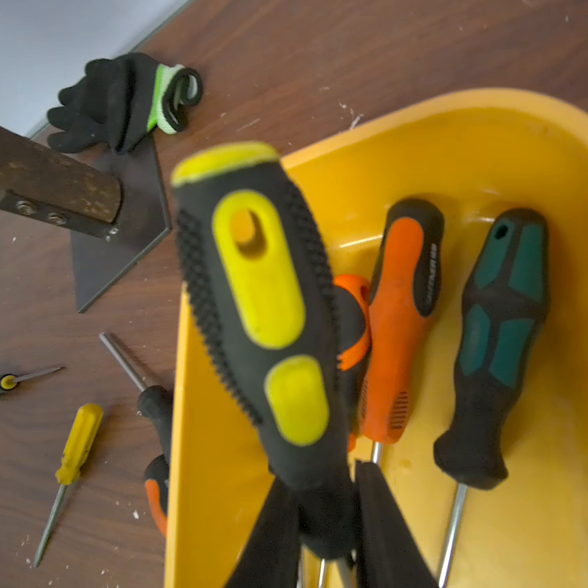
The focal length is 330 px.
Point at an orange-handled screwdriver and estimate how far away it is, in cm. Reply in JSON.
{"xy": [405, 282], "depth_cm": 13.7}
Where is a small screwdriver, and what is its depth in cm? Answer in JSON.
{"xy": [506, 301], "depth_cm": 11.8}
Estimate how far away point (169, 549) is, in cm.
13.3
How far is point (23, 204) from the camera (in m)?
0.257
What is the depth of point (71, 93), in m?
0.374
